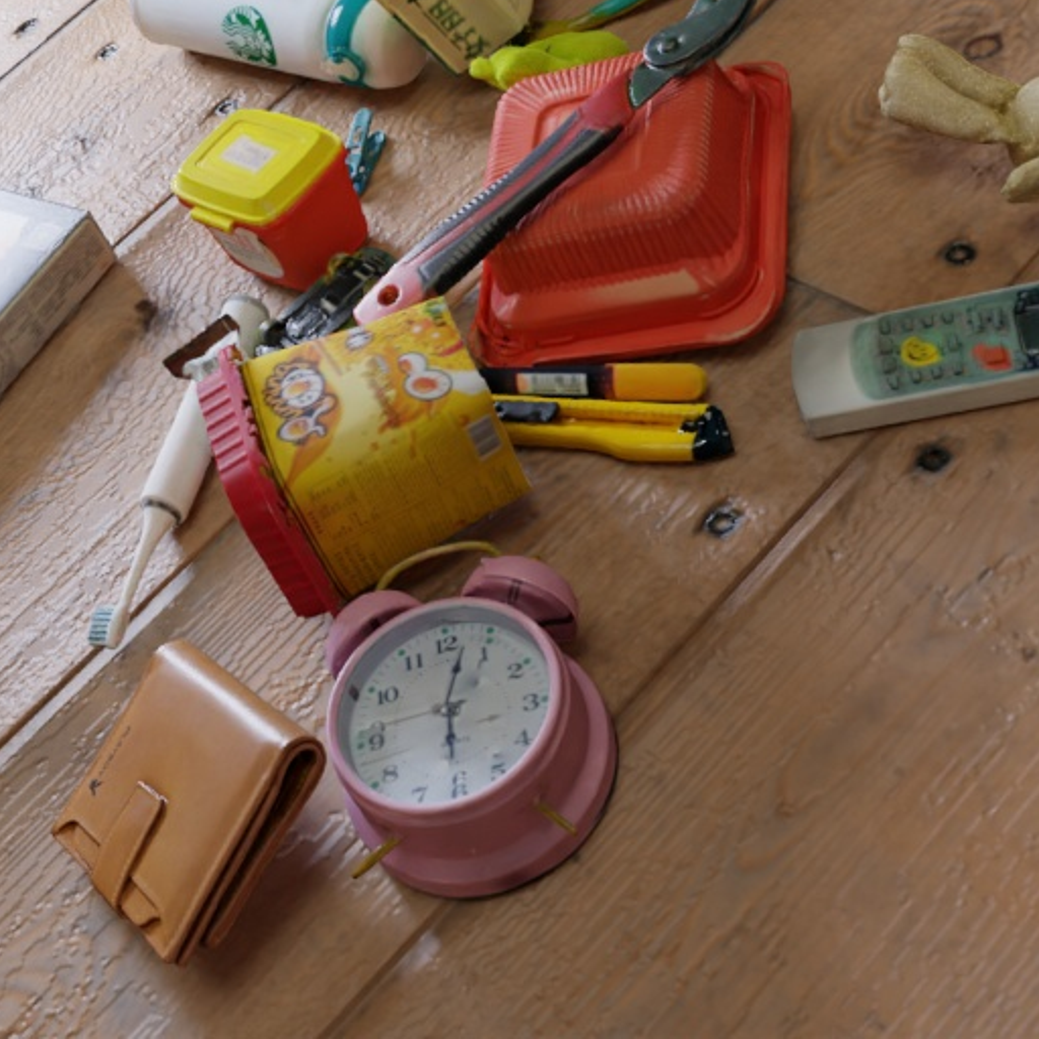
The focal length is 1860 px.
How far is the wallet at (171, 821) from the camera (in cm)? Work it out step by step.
Opposite edges: (254, 691), (116, 912)
Actual size ≈ 11.1 cm
Size in pixels = √((254 - 116)² + (912 - 691)²) = 261 px
Depth = focal length × actual size / size in pixels = 1860 × 11.1 / 261 = 79.1 cm
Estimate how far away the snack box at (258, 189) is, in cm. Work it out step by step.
Opposite edges: (227, 116), (360, 248)
Actual size ≈ 10.6 cm
Size in pixels = √((360 - 227)² + (248 - 116)²) = 187 px
Depth = focal length × actual size / size in pixels = 1860 × 10.6 / 187 = 105.4 cm
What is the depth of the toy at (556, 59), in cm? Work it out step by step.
Opposite edges: (472, 77), (616, 34)
Actual size ≈ 8.5 cm
Size in pixels = √((616 - 472)² + (77 - 34)²) = 150 px
Depth = focal length × actual size / size in pixels = 1860 × 8.5 / 150 = 105.4 cm
